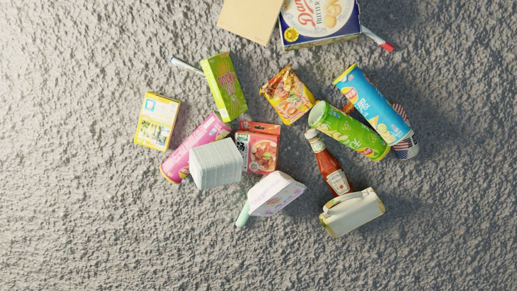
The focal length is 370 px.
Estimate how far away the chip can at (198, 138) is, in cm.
95.9
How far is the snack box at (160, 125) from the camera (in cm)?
95.8
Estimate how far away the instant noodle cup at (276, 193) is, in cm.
96.1
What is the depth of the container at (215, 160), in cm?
91.3
